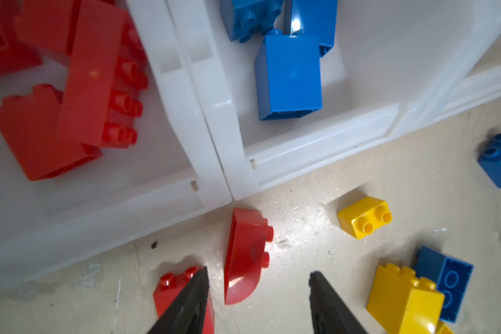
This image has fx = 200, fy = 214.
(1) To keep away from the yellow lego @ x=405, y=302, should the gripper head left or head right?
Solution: left
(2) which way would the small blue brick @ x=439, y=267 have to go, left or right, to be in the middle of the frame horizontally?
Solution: left
